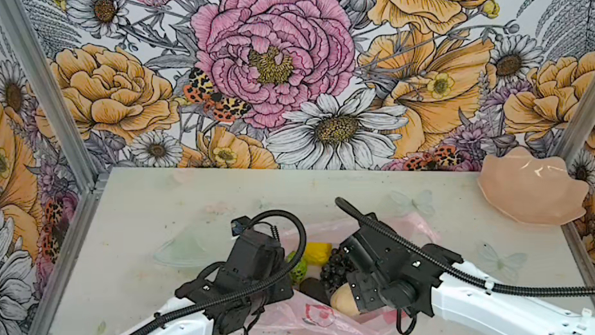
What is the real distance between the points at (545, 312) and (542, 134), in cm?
82.0
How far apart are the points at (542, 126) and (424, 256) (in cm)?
78.7
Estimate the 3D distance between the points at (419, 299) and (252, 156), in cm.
73.6
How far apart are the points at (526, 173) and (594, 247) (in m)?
0.23
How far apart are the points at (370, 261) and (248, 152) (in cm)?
64.4
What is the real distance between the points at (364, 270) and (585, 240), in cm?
75.0
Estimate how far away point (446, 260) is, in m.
0.60
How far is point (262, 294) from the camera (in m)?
0.72
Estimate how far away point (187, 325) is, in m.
0.56
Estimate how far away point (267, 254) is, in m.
0.67
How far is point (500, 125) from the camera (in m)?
1.18
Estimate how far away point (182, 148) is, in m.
1.22
